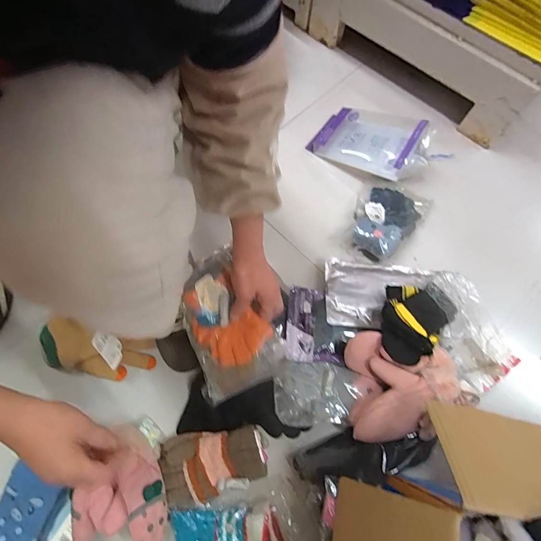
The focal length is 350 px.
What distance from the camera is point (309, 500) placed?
523 millimetres

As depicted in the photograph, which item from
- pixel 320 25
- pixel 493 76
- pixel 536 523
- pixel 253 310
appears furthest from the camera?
pixel 320 25

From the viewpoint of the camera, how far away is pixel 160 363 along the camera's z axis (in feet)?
1.985

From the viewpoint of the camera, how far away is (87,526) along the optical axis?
459 mm

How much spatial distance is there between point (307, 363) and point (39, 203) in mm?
472

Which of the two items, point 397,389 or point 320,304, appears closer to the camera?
point 397,389

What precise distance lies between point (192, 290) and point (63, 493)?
0.381 m

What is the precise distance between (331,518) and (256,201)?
411mm

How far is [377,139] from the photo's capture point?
2.437ft

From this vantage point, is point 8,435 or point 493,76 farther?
point 493,76

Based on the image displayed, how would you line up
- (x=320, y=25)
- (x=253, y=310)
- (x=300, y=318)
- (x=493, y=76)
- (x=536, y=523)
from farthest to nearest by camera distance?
(x=320, y=25)
(x=493, y=76)
(x=300, y=318)
(x=253, y=310)
(x=536, y=523)

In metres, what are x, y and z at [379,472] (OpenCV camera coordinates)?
(0.168, 0.312, 0.533)

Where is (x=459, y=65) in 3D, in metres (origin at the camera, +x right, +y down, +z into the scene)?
(0.366, -0.399, 0.721)

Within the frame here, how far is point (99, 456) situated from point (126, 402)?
22.1 centimetres

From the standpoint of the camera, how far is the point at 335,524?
426 millimetres

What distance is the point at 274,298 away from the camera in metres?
0.515

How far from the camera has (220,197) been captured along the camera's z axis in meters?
0.428

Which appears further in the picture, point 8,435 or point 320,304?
point 320,304

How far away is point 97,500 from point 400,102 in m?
0.968

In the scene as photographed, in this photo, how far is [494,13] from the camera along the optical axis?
0.676 meters

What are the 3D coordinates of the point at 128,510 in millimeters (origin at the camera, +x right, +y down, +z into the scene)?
(-199, 336, 462)

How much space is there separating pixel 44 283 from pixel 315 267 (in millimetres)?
537

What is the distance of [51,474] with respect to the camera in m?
0.322
